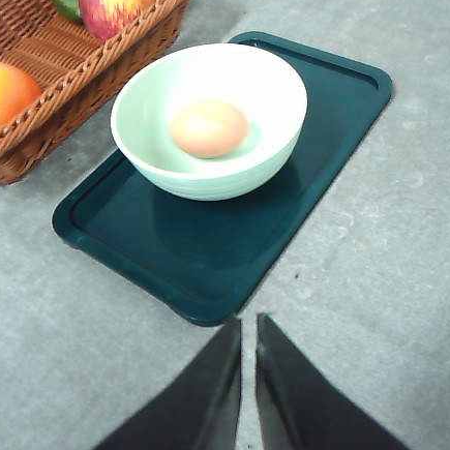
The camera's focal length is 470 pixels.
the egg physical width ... 5.8 centimetres.
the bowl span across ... 12.9 centimetres.
